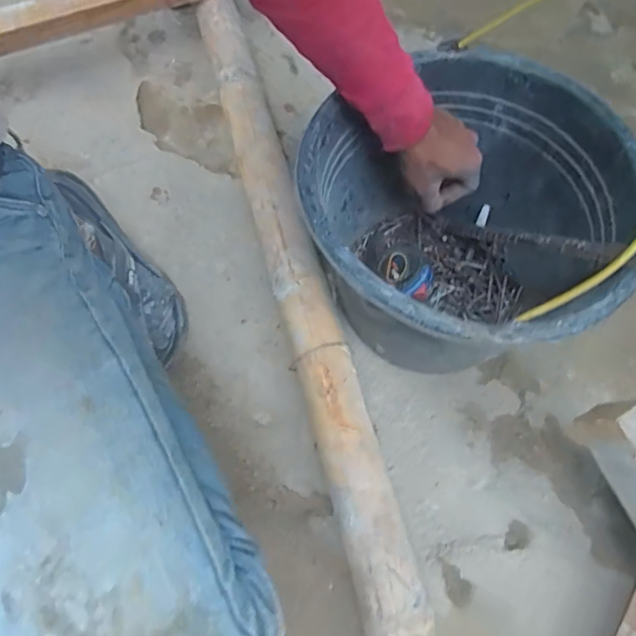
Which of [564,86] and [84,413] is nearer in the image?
[84,413]

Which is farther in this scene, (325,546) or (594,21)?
(594,21)

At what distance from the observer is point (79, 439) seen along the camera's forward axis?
315mm

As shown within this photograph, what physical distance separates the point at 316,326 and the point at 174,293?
0.184 metres

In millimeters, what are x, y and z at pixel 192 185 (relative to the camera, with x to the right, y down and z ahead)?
(-176, -187, 726)

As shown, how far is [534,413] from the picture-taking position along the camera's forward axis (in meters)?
0.602

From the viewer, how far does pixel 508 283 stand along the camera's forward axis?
0.625 meters

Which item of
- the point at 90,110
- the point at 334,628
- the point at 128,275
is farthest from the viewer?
the point at 90,110

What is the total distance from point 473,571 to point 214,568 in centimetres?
32.2

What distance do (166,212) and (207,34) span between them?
0.973 feet

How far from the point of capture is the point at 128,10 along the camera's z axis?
2.451ft

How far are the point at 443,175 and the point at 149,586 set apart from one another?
43.1cm

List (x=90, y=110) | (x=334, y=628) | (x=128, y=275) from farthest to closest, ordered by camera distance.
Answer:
(x=90, y=110) → (x=128, y=275) → (x=334, y=628)

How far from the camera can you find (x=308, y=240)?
61.3cm

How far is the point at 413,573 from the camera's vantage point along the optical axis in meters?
0.483

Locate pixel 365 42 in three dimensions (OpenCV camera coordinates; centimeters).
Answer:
(3.7, -21.7, 39.9)

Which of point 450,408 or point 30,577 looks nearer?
point 30,577

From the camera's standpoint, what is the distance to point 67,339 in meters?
0.351

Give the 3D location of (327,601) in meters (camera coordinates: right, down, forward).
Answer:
(0.009, 0.275, 0.535)

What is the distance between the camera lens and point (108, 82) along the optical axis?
822 mm

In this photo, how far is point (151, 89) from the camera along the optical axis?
0.824m

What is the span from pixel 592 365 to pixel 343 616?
0.385 m

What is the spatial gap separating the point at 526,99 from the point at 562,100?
1.41 inches
